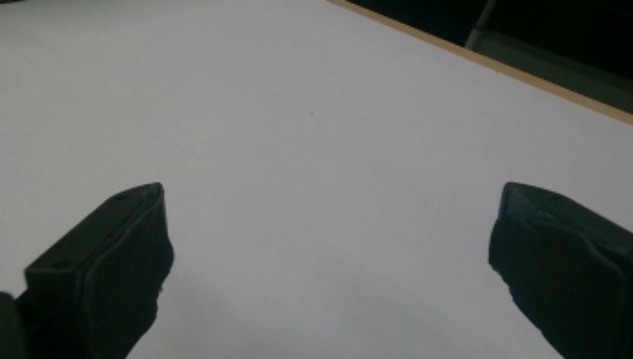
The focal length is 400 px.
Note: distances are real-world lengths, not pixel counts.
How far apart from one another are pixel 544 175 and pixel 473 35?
4.980 ft

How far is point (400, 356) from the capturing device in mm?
153

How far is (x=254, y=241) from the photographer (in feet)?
0.58

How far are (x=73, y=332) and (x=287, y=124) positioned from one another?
0.20m

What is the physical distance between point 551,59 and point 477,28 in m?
0.30

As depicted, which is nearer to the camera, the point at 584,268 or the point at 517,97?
the point at 584,268

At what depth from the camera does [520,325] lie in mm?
177

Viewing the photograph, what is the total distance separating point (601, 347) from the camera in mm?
69

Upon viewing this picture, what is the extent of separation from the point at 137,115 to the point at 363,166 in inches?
5.36

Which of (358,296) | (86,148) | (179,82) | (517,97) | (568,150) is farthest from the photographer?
(517,97)

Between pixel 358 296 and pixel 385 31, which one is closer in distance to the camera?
pixel 358 296

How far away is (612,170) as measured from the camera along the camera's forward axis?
0.31 m

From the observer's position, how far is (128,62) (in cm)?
26.8

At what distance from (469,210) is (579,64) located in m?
1.63

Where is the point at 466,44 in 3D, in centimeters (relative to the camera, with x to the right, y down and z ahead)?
(61.3, -55.6, 165.7)

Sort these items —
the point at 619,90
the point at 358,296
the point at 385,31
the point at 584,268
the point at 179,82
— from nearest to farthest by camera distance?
1. the point at 584,268
2. the point at 358,296
3. the point at 179,82
4. the point at 385,31
5. the point at 619,90

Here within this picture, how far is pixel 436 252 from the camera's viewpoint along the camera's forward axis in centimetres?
19.9

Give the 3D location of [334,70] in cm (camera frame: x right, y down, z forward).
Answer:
(1.5, -9.1, 33.2)

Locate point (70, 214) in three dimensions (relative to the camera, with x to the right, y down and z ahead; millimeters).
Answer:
(-106, 15, 164)

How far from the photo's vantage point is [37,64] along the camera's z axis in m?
0.24

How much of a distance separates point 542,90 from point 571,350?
1.282 feet

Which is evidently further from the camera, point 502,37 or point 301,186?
point 502,37

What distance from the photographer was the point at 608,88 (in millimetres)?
1509
